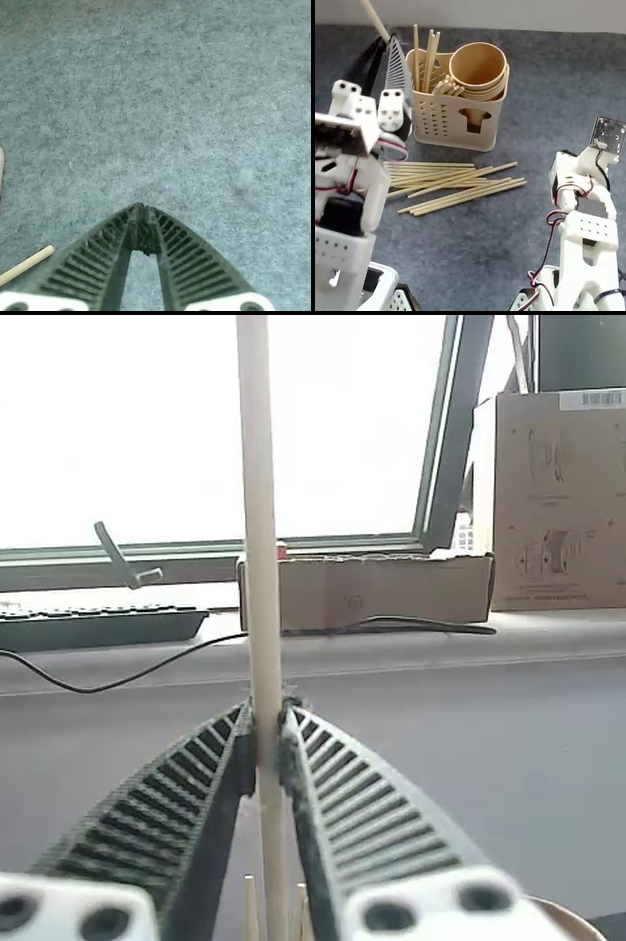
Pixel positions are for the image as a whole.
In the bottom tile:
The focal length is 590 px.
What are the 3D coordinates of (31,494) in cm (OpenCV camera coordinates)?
(-34.6, -16.5, 70.8)

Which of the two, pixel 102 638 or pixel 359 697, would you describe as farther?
pixel 359 697

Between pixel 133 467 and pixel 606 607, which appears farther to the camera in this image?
pixel 133 467

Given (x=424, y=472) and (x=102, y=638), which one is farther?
(x=424, y=472)

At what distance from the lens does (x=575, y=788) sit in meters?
0.506

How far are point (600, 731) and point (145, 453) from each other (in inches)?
22.61

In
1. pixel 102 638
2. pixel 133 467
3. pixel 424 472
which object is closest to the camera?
pixel 102 638

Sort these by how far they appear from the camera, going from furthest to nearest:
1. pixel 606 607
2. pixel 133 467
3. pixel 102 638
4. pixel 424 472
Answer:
pixel 424 472 → pixel 133 467 → pixel 606 607 → pixel 102 638

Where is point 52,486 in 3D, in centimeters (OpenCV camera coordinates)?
(-32.0, -17.4, 70.9)

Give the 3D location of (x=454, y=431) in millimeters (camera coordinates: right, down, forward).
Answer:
(178, -248, 760)

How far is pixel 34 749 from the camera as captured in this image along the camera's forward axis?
0.418 metres

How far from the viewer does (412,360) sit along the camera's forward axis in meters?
0.729

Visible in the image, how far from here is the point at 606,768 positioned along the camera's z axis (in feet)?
1.665

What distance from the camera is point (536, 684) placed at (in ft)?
1.584

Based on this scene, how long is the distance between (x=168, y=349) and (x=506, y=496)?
0.421 m

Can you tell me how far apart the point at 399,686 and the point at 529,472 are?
211 mm

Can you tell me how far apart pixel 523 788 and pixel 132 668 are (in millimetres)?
329

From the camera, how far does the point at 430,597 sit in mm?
426

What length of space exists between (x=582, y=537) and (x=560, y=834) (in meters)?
0.250

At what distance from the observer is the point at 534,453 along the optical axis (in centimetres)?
50.0

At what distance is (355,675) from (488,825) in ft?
0.566

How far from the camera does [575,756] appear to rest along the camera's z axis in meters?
0.501

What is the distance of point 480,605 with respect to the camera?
0.432 meters
